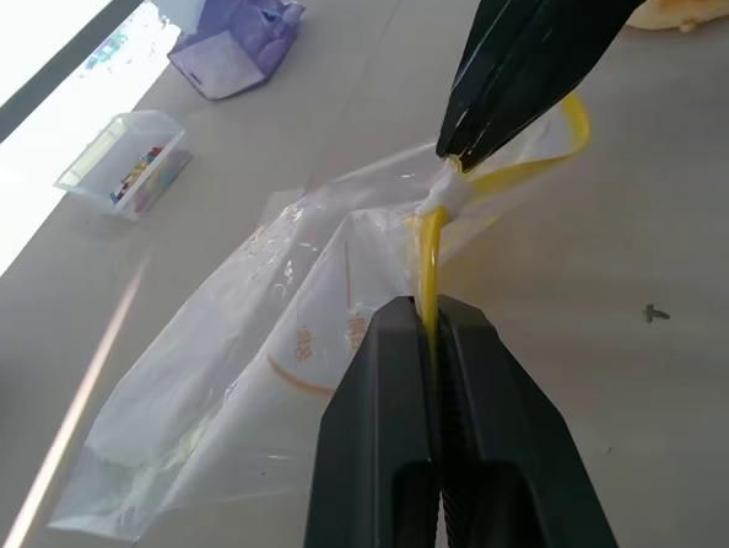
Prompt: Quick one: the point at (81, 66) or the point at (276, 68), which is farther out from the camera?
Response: the point at (81, 66)

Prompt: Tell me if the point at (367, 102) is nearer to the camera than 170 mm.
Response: no

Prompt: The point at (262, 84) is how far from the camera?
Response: 485 mm

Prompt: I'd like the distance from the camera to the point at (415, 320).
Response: 82 mm

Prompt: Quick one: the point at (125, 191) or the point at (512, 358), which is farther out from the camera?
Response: the point at (125, 191)

